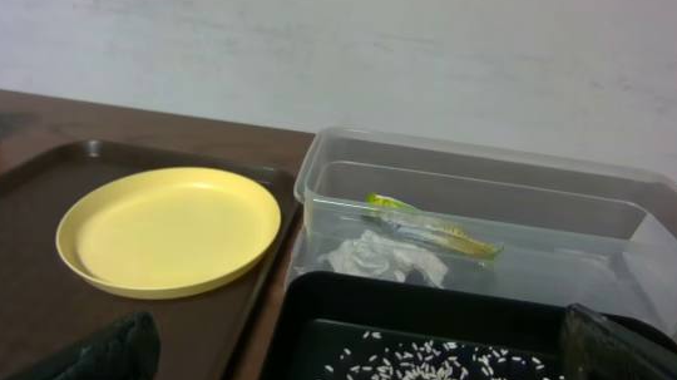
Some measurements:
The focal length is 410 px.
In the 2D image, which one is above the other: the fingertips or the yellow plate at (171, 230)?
the yellow plate at (171, 230)

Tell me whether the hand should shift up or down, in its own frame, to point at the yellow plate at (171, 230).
down

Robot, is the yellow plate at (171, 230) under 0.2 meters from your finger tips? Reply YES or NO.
NO

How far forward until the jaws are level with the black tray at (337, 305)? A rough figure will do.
17 centimeters

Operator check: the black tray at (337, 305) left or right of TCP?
left

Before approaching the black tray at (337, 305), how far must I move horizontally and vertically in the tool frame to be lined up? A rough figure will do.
left by 1 centimeter; down by 13 centimeters

